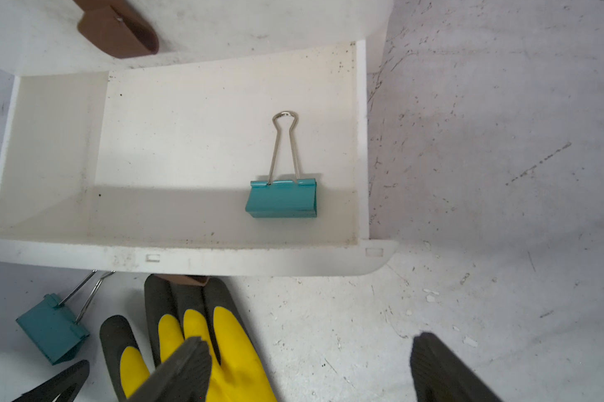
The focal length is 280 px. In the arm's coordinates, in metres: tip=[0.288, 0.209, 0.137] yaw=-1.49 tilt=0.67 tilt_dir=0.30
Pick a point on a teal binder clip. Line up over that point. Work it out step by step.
Teal binder clip: pixel (277, 199)
Going straight down, the gripper lands at: (335, 293)
Gap right in the image ≈ -0.041 m
Gap up in the image ≈ 0.066 m
Image right, in the arm's axes = (cos(yaw), sin(yaw)) = (cos(-1.49), sin(-1.49)) = (0.081, -0.997)
Image up, in the arm's axes = (-sin(yaw), cos(yaw)) = (0.997, 0.081)
Move = gap right × image right + gap up × image up = -0.041 × (0.081, -0.997) + 0.066 × (0.997, 0.081) = (0.062, 0.046) m
New position = tip + move = (0.288, 0.209) + (0.062, 0.046) = (0.350, 0.255) m
Length of the move = √(0.062² + 0.046²) = 0.077 m
Lined up already (within 0.02 m)? 0.077 ≥ 0.02, so no
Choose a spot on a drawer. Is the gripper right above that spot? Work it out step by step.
Drawer: pixel (134, 156)
Going straight down, the gripper lands at: (335, 293)
Gap right in the image ≈ -0.178 m
Gap up in the image ≈ 0.106 m
Image right, in the arm's axes = (cos(yaw), sin(yaw)) = (cos(-1.49), sin(-1.49)) = (0.081, -0.997)
Image up, in the arm's axes = (-sin(yaw), cos(yaw)) = (0.997, 0.081)
Move = gap right × image right + gap up × image up = -0.178 × (0.081, -0.997) + 0.106 × (0.997, 0.081) = (0.091, 0.186) m
New position = tip + move = (0.288, 0.209) + (0.091, 0.186) = (0.379, 0.395) m
Length of the move = √(0.091² + 0.186²) = 0.207 m
Lined up (within 0.02 m)? 0.207 ≥ 0.02, so no
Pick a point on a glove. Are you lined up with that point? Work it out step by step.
Glove: pixel (186, 311)
Going straight down, the gripper lands at: (335, 293)
Gap right in the image ≈ -0.105 m
Gap up in the image ≈ -0.012 m
Image right, in the arm's axes = (cos(yaw), sin(yaw)) = (cos(-1.49), sin(-1.49)) = (0.081, -0.997)
Image up, in the arm's axes = (-sin(yaw), cos(yaw)) = (0.997, 0.081)
Move = gap right × image right + gap up × image up = -0.105 × (0.081, -0.997) + (-0.012) × (0.997, 0.081) = (-0.020, 0.104) m
New position = tip + move = (0.288, 0.209) + (-0.020, 0.104) = (0.268, 0.313) m
Length of the move = √((-0.020)² + 0.104²) = 0.106 m
Lined up (within 0.02 m)? 0.106 ≥ 0.02, so no
